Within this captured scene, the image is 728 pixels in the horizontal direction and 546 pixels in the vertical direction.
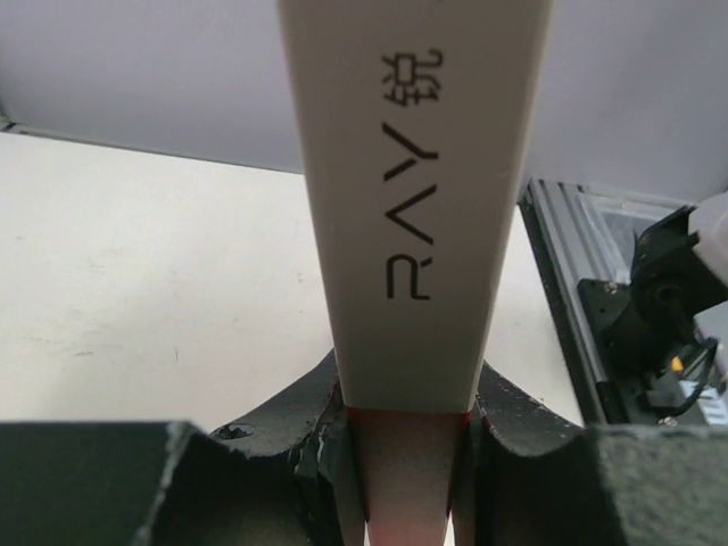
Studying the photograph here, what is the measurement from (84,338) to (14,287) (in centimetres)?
8.8

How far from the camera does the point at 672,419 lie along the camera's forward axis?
415 millimetres

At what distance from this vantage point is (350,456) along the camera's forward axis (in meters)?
0.091

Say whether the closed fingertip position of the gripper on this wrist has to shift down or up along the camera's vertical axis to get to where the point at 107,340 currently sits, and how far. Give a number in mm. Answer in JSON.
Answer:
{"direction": "down", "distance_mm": 34}

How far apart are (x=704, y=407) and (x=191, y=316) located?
1.576 feet

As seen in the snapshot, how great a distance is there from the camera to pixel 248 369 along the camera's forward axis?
411 millimetres

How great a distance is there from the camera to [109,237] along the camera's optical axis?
0.500m

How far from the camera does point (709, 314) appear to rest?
53.4 centimetres

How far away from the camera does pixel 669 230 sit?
397 mm

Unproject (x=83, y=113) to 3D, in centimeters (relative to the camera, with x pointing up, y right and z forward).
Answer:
(20.5, -35.7, 66.8)

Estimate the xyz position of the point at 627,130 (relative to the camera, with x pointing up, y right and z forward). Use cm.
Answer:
(19.5, 35.9, 64.0)

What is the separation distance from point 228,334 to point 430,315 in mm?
383

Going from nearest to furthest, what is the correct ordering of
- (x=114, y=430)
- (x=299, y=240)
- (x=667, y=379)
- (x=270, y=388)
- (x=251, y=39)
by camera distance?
(x=114, y=430)
(x=270, y=388)
(x=667, y=379)
(x=299, y=240)
(x=251, y=39)

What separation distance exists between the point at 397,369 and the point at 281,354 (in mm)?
354

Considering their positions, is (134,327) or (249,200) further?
(249,200)

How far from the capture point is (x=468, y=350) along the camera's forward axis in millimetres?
80

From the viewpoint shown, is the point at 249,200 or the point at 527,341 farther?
the point at 249,200

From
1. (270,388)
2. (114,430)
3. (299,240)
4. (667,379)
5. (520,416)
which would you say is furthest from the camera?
(299,240)

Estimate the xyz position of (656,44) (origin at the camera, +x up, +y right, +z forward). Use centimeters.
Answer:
(27.8, 35.5, 56.5)

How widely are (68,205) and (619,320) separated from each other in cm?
55.7

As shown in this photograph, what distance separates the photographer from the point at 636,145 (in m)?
0.655

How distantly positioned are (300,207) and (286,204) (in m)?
0.017

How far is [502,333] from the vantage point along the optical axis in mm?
473

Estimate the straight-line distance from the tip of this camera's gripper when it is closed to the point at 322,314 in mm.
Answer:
318

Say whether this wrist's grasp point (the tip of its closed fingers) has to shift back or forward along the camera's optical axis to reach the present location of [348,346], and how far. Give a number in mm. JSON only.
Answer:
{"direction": "back", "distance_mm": 67}

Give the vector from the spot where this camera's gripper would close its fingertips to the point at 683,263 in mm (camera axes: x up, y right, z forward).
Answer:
(28, 242, 222)
